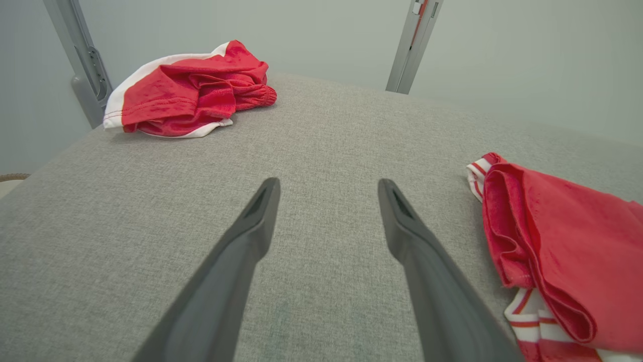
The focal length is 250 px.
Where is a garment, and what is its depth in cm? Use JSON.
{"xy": [179, 97], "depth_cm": 24.3}
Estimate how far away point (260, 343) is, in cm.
14.2
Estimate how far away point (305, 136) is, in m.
0.281
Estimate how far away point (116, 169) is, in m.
0.218
